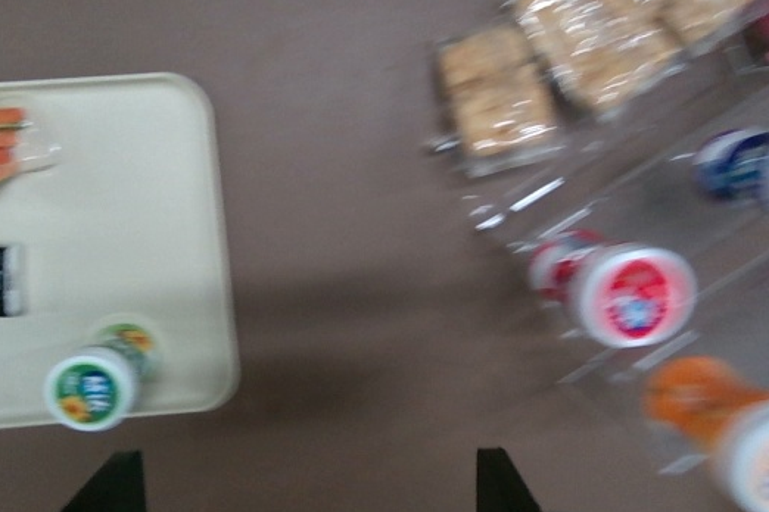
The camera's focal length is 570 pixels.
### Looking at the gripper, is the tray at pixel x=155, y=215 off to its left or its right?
Left.

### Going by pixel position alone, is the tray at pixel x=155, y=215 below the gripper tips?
No.

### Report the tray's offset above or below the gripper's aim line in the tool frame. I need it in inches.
2.0 inches up.

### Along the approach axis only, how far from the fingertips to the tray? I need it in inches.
~11.6 inches.

